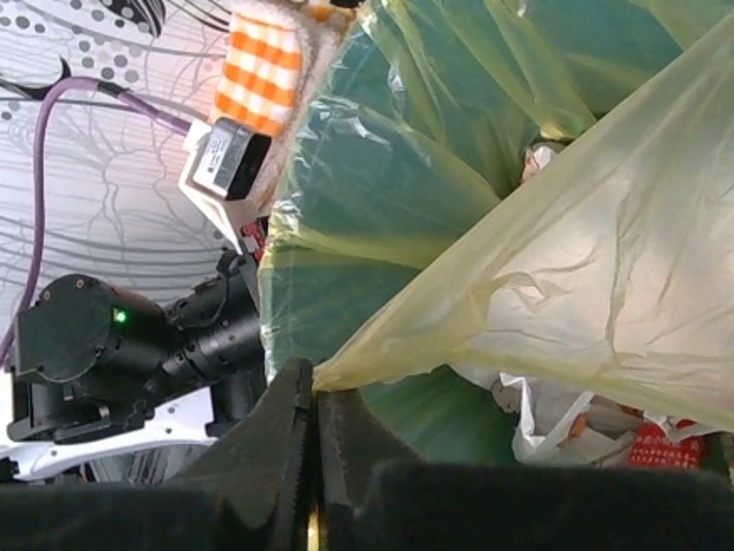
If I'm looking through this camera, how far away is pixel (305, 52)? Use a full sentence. Relative to the camera, pixel (305, 52) sits at a depth of 66.2 cm.
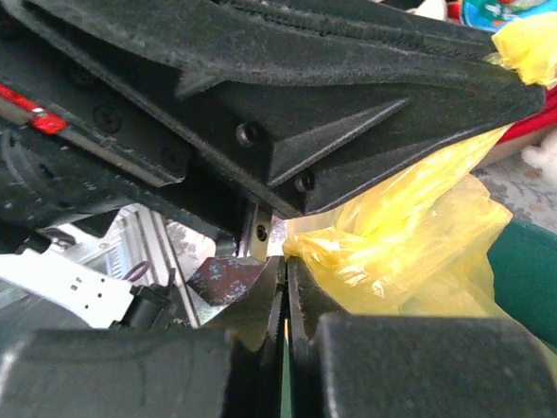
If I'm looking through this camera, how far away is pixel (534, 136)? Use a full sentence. Relative to the camera, pixel (534, 136) sits at a depth of 53.8 cm.
